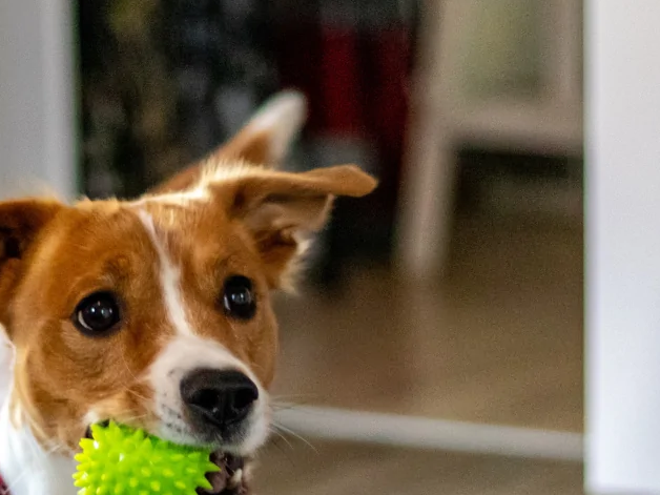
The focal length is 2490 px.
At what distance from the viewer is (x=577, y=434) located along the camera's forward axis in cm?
506

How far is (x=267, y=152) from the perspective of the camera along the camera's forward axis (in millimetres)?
3255

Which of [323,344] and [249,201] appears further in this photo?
[323,344]

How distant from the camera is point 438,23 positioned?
320 inches

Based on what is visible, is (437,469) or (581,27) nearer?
(437,469)

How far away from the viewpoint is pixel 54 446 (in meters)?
2.39

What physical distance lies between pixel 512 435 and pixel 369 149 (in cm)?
306

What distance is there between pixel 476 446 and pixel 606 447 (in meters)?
1.15

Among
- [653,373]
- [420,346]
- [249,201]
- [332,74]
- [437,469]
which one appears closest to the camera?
[249,201]

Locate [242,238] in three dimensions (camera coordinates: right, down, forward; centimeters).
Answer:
(-9, -1, 259)

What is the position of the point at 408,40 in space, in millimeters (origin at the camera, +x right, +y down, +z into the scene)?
(251, -663, 7979)

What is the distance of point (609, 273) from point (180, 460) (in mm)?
1727

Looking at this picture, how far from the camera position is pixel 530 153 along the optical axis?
30.8 feet

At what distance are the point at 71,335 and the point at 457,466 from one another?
2560mm

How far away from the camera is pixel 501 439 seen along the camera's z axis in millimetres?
5048

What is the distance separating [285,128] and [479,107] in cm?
496

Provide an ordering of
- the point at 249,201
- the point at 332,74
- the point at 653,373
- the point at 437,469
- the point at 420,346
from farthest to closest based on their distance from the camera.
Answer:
the point at 332,74
the point at 420,346
the point at 437,469
the point at 653,373
the point at 249,201

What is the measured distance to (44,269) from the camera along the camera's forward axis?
2460mm

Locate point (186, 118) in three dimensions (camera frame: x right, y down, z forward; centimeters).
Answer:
(-41, -37, 717)

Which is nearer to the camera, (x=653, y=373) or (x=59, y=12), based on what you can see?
(x=653, y=373)

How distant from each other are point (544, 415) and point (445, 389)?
0.39 metres

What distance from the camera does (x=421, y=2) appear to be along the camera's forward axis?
8.12 meters

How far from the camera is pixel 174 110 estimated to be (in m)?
7.09
